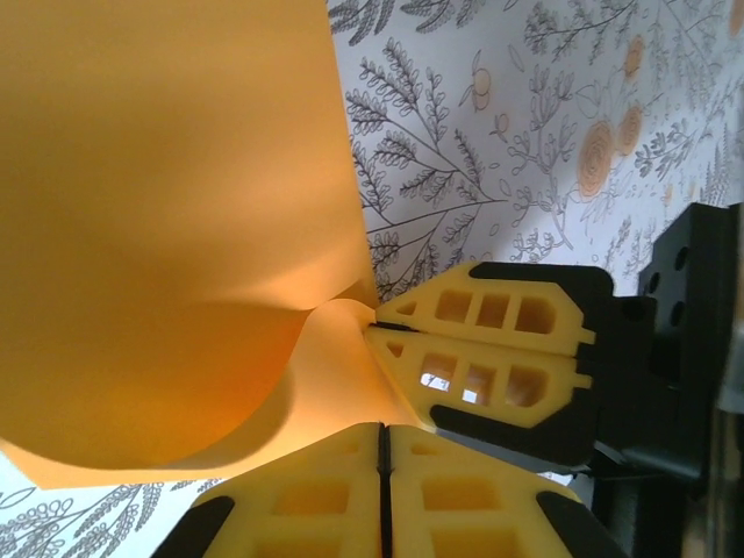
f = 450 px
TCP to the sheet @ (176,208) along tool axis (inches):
1.0
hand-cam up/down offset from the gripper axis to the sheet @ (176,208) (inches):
up 1.7
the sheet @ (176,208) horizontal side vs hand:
left
